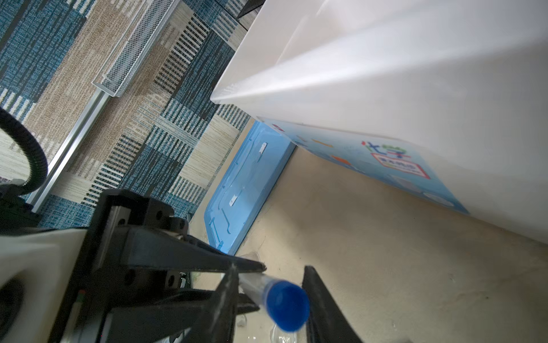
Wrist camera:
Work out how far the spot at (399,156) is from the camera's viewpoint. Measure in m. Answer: Approx. 0.100 m
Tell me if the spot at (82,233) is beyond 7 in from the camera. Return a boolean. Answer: False
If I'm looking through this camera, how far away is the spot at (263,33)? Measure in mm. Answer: Approx. 272 mm
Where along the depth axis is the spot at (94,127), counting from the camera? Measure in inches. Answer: Approx. 23.0 in
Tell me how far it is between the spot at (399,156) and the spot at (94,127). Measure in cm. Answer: Approx. 78.1 cm
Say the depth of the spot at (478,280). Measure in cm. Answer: Approx. 12.7 cm
